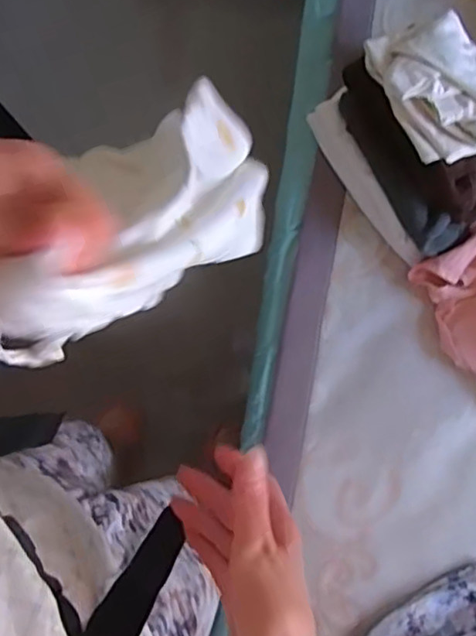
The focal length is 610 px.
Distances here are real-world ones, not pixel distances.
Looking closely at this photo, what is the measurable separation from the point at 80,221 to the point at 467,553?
682mm

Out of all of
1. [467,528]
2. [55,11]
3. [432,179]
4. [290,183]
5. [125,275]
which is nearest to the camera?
[125,275]

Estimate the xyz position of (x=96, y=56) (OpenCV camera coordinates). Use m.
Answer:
(-0.418, -0.775, 1.801)

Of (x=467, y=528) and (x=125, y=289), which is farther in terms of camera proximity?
(x=467, y=528)

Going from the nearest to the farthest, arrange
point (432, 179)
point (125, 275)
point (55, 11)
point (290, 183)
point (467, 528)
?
1. point (125, 275)
2. point (432, 179)
3. point (467, 528)
4. point (290, 183)
5. point (55, 11)

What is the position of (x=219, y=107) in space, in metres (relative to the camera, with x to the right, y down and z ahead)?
(-0.012, -0.146, 0.419)

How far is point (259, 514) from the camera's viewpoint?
0.359m

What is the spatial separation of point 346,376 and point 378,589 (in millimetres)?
250

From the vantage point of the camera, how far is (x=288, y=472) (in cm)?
75.3

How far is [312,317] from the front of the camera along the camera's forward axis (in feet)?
2.606

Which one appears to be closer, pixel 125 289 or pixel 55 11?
pixel 125 289

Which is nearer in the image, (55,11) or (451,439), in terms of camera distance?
(451,439)

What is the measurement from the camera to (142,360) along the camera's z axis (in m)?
1.234

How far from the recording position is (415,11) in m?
0.846

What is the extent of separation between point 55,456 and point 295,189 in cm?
45.5

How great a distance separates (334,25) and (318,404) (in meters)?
0.526

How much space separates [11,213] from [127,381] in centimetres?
102.2

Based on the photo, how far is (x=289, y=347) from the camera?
2.610 ft

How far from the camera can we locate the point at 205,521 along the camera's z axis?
435 millimetres

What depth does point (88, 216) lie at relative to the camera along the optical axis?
0.236 metres

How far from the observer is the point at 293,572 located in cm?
35.9

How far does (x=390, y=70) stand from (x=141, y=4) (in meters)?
1.231

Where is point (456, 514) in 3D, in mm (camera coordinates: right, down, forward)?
(266, 238, 749)
